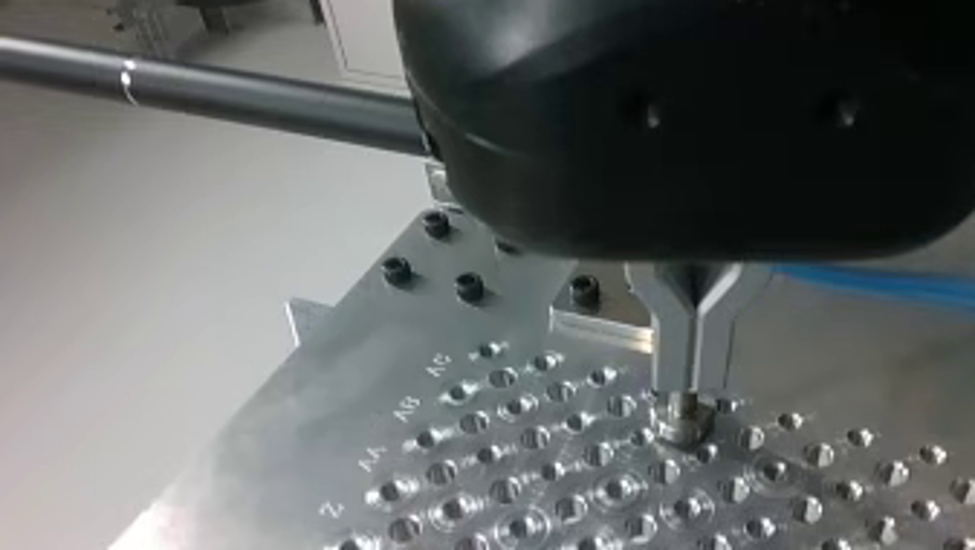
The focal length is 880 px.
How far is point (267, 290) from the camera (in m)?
1.44
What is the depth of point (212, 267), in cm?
148.3
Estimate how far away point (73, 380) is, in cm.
130.0
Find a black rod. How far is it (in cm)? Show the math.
Pixel: (360, 117)
Endpoints: (209, 115), (217, 69)
Size in the image = sqrt((217 - 209)^2 + (115 - 69)^2) = 47 px
True size: about 2.7 cm
Distance = focal length * true size / size in the image = 880 * 2.7 / 47 = 50.6 cm
